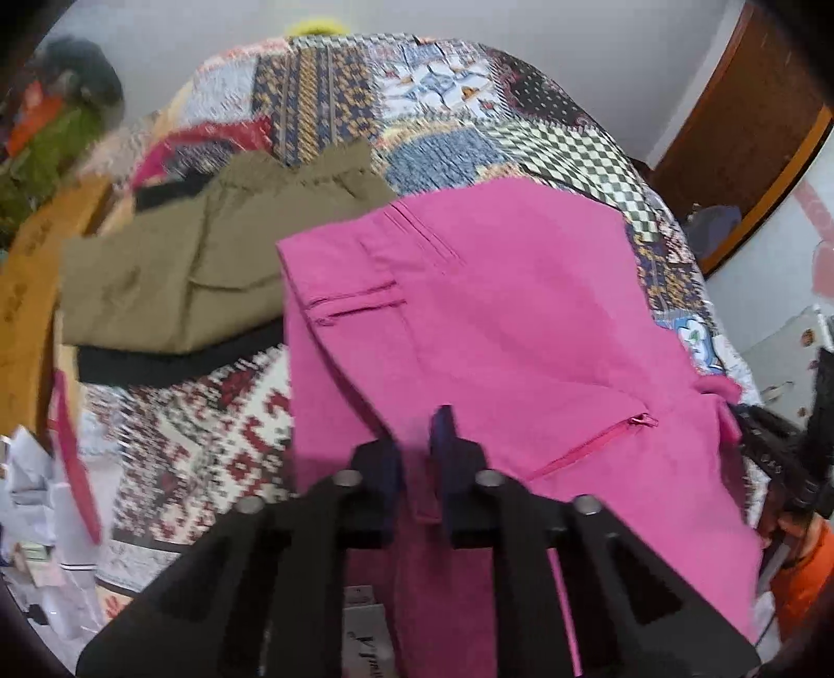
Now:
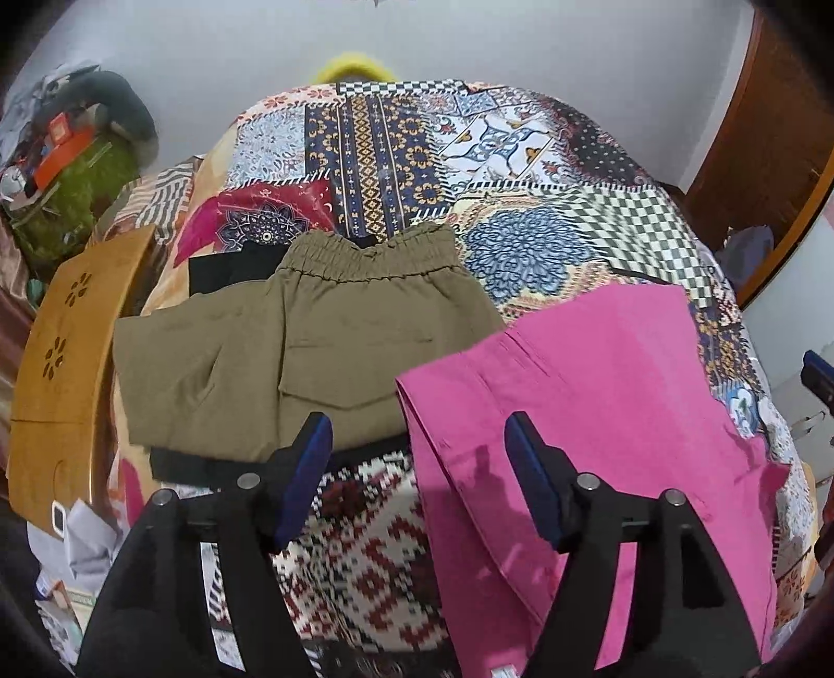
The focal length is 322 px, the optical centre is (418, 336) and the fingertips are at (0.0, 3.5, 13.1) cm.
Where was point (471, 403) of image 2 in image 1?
[345, 263]
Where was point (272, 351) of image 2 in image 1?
[190, 250]
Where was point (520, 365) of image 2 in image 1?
[402, 231]
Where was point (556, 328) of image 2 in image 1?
[446, 200]
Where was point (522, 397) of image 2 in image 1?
[398, 255]
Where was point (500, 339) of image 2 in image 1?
[385, 209]
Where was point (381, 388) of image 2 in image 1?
[276, 269]
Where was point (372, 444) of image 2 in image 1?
[265, 325]
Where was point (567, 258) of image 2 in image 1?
[480, 162]
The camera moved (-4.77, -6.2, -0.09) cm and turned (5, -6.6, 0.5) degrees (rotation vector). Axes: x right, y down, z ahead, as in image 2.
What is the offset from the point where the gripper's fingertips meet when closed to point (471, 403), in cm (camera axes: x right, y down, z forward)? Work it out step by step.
In image 1: (345, 263)
Lens distortion: small
With the camera's turn undone = (345, 263) rotated by (-5, 6.6, -0.5) degrees = (384, 294)
Disparity in y = 294 - 403 = -109 px
Pixels from centre = 294 - 336 = -42 px
Depth = (focal length · move down - pixels from centre · move ahead) / disparity = (322 · (-6.2) - (-42) · (-0.09)) / (-109) = (-1996.4 - 3.78) / (-109) = -2000.18 / (-109) = 18.4 cm
Right of the camera = (x - centre x) · depth / focal length = (471 - 418) · 18.4 / 322 = 3.0 cm
Down from the camera = (y - centre y) · depth / focal length = (403 - 336) · 18.4 / 322 = 3.8 cm
From the fingertips = (right, down, depth) - fingertips = (3.0, 3.8, 18.4) - (0.0, 3.5, 13.1) = (3.0, 0.3, 5.3) cm
Would closing now pinch that exact spot? no
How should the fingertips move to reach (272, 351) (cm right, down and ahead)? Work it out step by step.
In image 1: (190, 250)
Lens distortion: too large to triangulate
Depth ≈ 23.8 cm
Right of the camera ≈ -11.6 cm
Down from the camera ≈ 1.2 cm
From the fingertips = (right, down, depth) - fingertips = (-11.6, 1.2, 23.8) - (0.0, 3.5, 13.1) = (-11.6, -2.3, 10.7) cm
Would closing now pinch that exact spot? no
